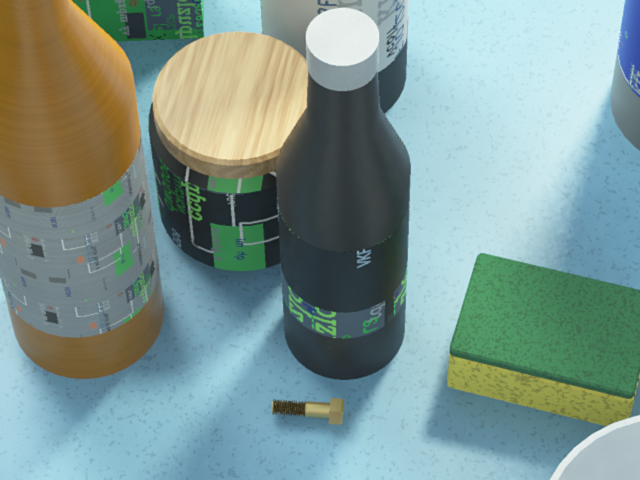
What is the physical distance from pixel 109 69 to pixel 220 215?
0.157 meters

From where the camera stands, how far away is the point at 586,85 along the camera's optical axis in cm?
118.7

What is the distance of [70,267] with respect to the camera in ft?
3.308

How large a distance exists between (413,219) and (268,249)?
83 mm

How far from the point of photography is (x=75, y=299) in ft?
3.383

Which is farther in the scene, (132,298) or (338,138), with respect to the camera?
(132,298)

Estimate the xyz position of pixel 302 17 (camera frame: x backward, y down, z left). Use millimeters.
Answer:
(-1101, -110, 9)

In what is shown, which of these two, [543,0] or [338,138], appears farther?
[543,0]

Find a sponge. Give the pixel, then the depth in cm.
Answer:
[547,341], 105.8 cm

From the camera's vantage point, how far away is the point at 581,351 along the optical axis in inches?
41.52

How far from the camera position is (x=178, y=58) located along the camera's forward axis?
108.1 centimetres

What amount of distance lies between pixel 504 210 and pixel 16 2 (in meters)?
0.344

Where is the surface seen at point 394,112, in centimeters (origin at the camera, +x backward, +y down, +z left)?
(-117.9, -6.7, -3.9)

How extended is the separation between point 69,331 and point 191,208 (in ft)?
0.281

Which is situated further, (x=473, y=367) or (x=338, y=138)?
(x=473, y=367)

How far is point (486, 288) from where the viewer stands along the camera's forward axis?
107.5cm

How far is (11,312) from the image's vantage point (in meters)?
1.076

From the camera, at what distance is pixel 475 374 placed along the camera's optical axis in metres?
1.068

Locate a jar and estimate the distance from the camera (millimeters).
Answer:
[225, 145], 1052 millimeters
